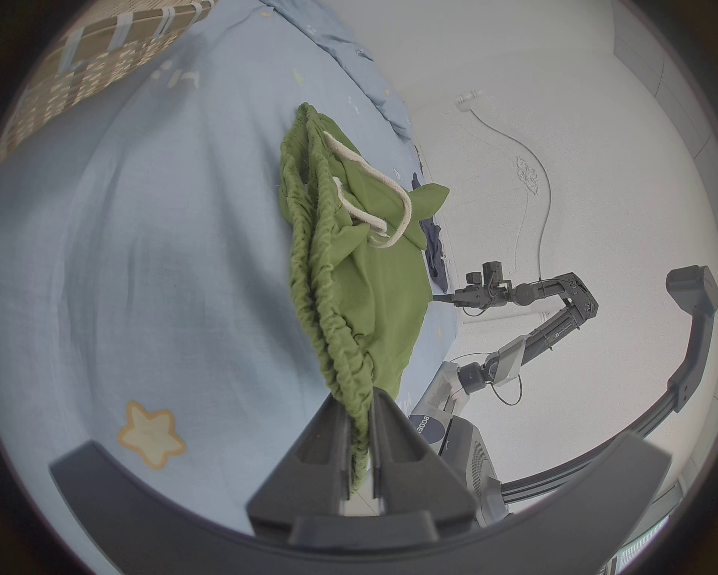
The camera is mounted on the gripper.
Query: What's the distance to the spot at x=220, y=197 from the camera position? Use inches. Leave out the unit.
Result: 4.3
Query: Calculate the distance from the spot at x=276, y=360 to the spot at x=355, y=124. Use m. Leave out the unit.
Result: 0.450
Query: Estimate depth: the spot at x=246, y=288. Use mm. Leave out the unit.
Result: 121
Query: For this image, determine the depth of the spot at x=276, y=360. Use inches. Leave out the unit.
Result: 5.0
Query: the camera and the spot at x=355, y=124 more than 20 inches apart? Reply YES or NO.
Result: NO
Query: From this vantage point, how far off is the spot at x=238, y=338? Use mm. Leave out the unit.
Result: 109
